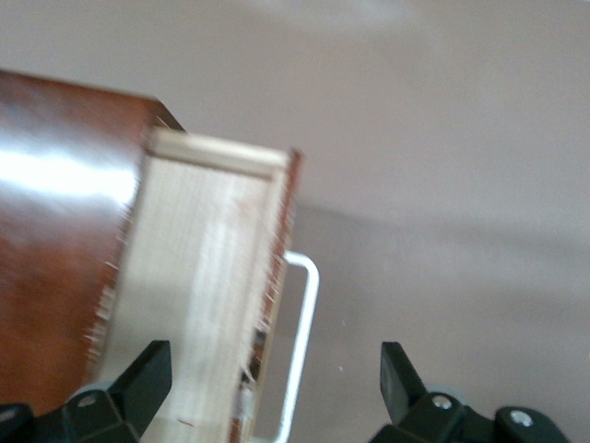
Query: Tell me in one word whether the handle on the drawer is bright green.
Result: White
Query: Which of these two is further from the camera: the point at x=246, y=259, the point at x=40, y=161?
Result: The point at x=246, y=259.
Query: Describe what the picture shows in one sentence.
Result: A slightly blurry, tilted view shows an open wooden drawer with a pale handle sticking out of a glossy reddish-brown cabinet, with two black gripper fingers at the bottom edge and a plain grey surface behind.
Query: Please compare the point at x=158, y=430 and the handle located at x=303, y=341 and say which is nearer to the camera.
Result: The point at x=158, y=430.
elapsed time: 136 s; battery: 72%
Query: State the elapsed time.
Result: The elapsed time is 136 seconds.
